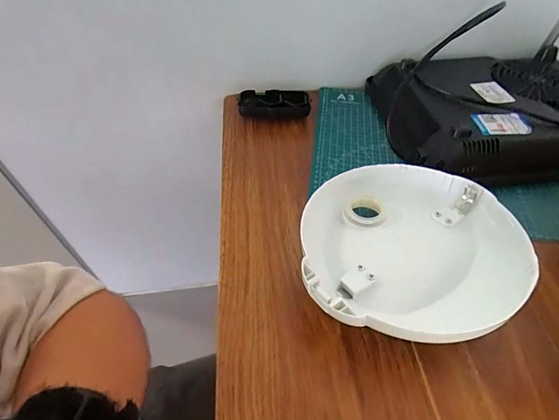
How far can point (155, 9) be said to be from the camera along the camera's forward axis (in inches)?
11.16

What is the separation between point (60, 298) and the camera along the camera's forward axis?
23.8 centimetres

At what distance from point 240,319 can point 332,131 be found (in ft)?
1.028

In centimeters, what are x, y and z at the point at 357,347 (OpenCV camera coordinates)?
(7.0, 12.3, 33.0)

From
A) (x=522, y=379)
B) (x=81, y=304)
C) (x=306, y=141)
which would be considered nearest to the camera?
(x=81, y=304)

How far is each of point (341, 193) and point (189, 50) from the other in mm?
230

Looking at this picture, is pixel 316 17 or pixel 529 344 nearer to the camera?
pixel 529 344

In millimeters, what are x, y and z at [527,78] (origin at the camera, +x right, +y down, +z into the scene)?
(378, -201, 559)

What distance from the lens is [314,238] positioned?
35.6 cm

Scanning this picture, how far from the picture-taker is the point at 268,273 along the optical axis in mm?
381

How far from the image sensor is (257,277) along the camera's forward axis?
376 mm

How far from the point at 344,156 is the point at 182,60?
0.239m

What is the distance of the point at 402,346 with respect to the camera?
0.327 m

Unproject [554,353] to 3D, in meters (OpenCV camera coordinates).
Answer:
(0.248, 0.129, 0.329)

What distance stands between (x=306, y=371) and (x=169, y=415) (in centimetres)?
22.0

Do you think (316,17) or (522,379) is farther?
(316,17)

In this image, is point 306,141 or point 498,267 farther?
point 306,141

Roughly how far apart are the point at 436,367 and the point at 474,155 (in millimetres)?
271

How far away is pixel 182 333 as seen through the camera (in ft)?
3.838

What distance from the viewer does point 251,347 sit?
0.327 meters

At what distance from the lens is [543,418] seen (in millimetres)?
293

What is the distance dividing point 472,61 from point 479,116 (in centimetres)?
16.5

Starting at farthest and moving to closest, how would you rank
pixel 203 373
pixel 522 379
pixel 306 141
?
pixel 306 141 → pixel 203 373 → pixel 522 379
